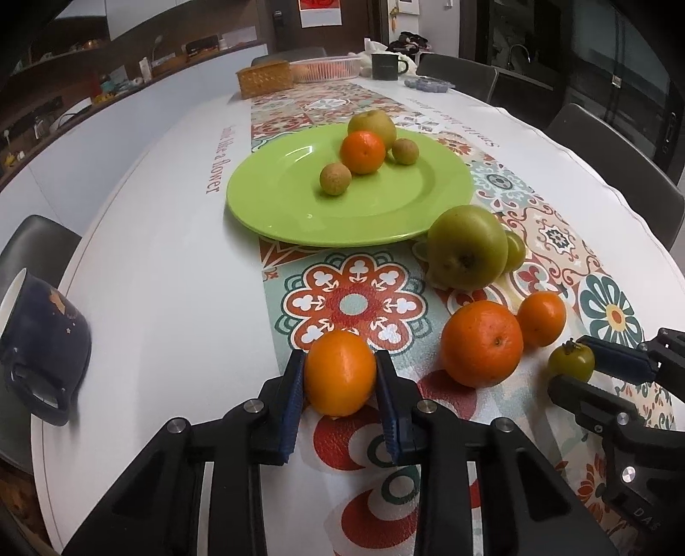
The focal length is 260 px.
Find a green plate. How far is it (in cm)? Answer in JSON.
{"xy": [299, 210], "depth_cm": 19.6}
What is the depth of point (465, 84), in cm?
53.6
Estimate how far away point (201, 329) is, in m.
0.15
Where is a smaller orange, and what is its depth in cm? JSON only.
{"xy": [541, 319], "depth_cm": 10.7}
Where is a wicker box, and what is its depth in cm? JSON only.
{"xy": [263, 79], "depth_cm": 54.8}
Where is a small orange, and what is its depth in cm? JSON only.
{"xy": [340, 373], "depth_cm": 9.7}
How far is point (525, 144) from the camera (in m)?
0.31
